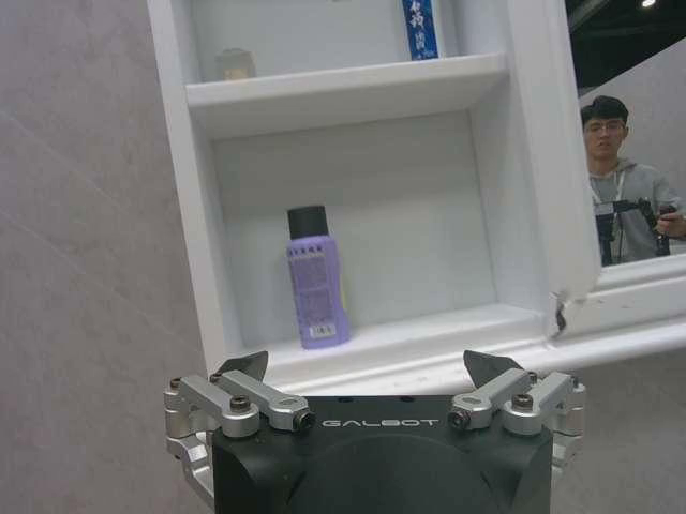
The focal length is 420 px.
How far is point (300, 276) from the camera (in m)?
0.360
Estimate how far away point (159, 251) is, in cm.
41.6
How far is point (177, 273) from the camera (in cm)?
41.4
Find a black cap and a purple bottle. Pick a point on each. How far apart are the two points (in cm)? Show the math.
Black cap: at (306, 220), depth: about 36.5 cm
Purple bottle: at (313, 252), depth: about 35.8 cm
Difference in the image plane: about 2.9 cm
Depth difference = 36.5 - 35.8 = 0.7 cm
Distance = sqrt(difference in the image plane^2 + depth difference^2) = sqrt(2.9^2 + 0.7^2) = 3.0 cm
